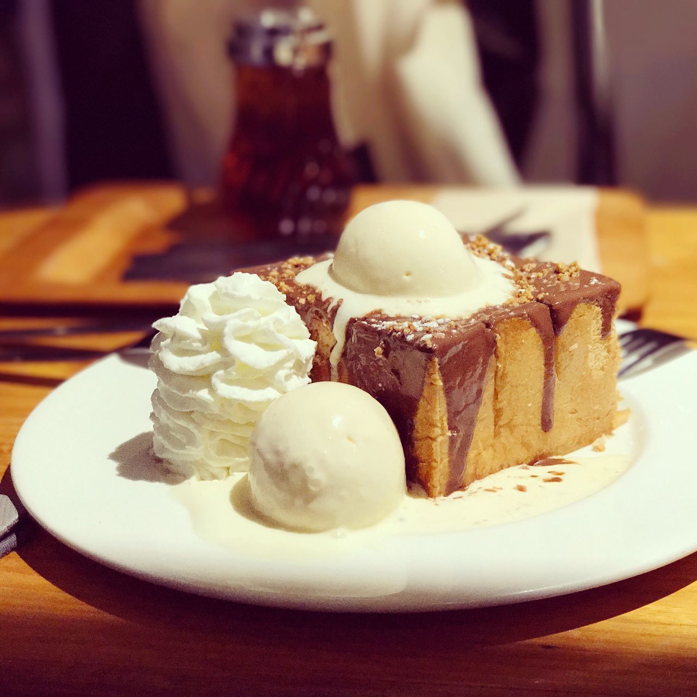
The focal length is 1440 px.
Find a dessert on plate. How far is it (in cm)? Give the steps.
Location: (400, 347)
Opposite edges: (152, 361), (616, 343)
Size in pixels = sqrt((616 - 152)**2 + (361 - 343)**2) = 464 px
Physical size ~ 17.3 cm
Distance from the camera = focal length * physical size / size in pixels = 1440 * 17.3 / 464 = 53.7 cm
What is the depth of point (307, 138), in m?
0.813
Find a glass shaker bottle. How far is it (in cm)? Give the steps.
Location: (283, 131)
Opposite edges: (277, 10), (294, 242)
Size in pixels = sqrt((294 - 277)**2 + (242 - 10)**2) = 233 px
Physical size ~ 13.2 cm
Distance from the camera = focal length * physical size / size in pixels = 1440 * 13.2 / 233 = 81.6 cm
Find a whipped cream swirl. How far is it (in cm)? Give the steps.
Location: (224, 371)
Opposite edges: (179, 472), (264, 281)
Size in pixels = sqrt((264 - 179)**2 + (472 - 281)**2) = 209 px
Physical size ~ 7.6 cm
Distance from the camera = focal length * physical size / size in pixels = 1440 * 7.6 / 209 = 52.4 cm
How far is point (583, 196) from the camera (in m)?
0.853
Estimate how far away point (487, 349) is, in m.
0.528
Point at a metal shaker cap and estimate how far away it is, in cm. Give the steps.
Location: (281, 39)
Opposite edges: (229, 40), (330, 39)
Size in pixels = sqrt((330 - 229)**2 + (40 - 39)**2) = 101 px
Physical size ~ 5.6 cm
Distance from the camera = focal length * physical size / size in pixels = 1440 * 5.6 / 101 = 79.8 cm
